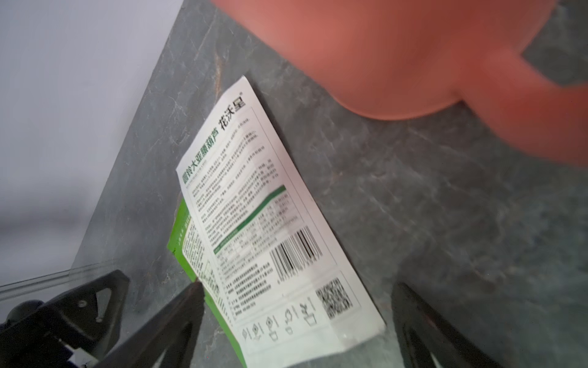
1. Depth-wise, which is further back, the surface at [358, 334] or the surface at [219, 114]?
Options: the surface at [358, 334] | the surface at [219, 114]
the surface at [219, 114]
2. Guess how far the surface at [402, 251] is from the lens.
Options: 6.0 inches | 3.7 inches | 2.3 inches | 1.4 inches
3.7 inches
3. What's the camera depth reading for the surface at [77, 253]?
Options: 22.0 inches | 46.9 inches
22.0 inches
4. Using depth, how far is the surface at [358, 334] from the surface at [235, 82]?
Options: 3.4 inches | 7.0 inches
7.0 inches
